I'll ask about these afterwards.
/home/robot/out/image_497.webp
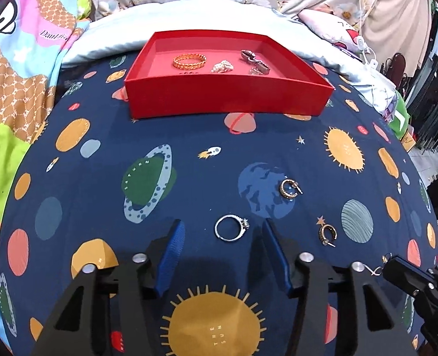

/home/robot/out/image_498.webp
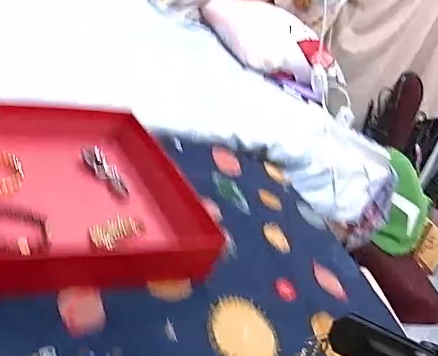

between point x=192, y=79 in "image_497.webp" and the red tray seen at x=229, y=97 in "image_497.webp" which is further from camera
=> red tray seen at x=229, y=97 in "image_497.webp"
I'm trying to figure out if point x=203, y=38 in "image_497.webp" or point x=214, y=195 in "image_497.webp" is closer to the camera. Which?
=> point x=214, y=195 in "image_497.webp"
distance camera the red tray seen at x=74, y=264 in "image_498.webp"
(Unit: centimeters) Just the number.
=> 27.0
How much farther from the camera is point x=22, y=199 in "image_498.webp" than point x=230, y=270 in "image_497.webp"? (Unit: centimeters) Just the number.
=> 24.0
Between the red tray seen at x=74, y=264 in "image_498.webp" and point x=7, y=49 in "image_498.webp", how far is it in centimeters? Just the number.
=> 47.2
